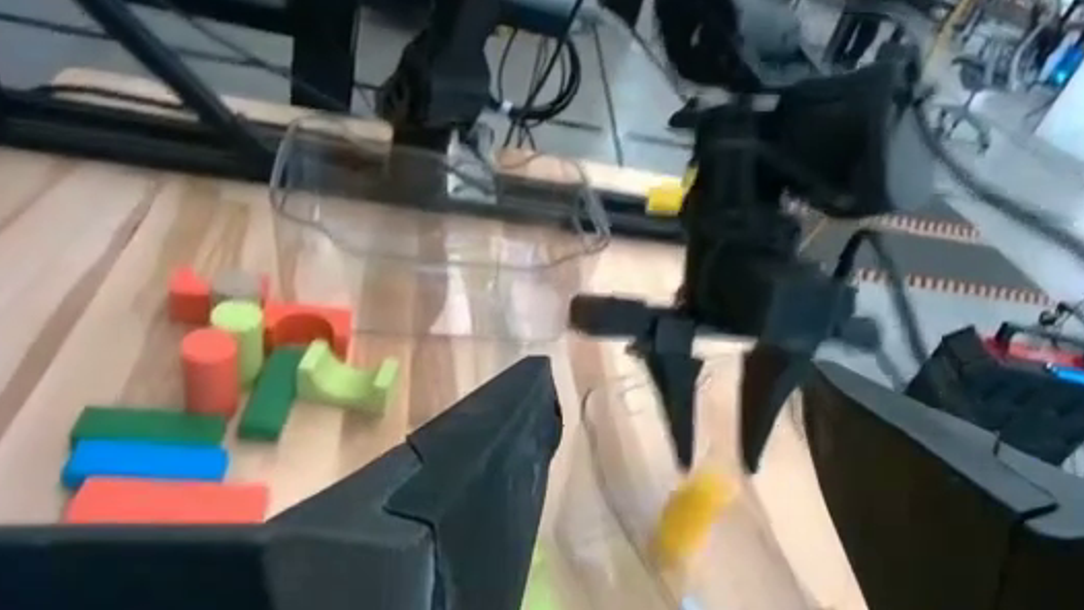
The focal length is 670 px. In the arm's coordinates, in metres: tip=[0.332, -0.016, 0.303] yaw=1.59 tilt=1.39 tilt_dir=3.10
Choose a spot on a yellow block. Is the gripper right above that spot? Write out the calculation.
Yellow block: at (691, 512)
Where the gripper would land: below the image
Error right in the image ~ 0.116 m
Error up in the image ~ 0.206 m
Image right, in the arm's axes = (cos(yaw), sin(yaw)) = (cos(1.59), sin(1.59)) = (-0.019, 1.000)
Image up, in the arm's axes = (-sin(yaw), cos(yaw)) = (-1.000, -0.019)
Move = error right * image right + error up * image up = 0.116 * (-0.019, 1.000) + 0.206 * (-1.000, -0.019) = (-0.208, 0.112) m
Target = tip + move = (0.332, -0.016) + (-0.208, 0.112) = (0.124, 0.096) m
Distance to move = sqrt((-0.208)**2 + 0.112**2) = 0.236 m
Lined up (within 0.02 m)? 0.236 >= 0.02, so no
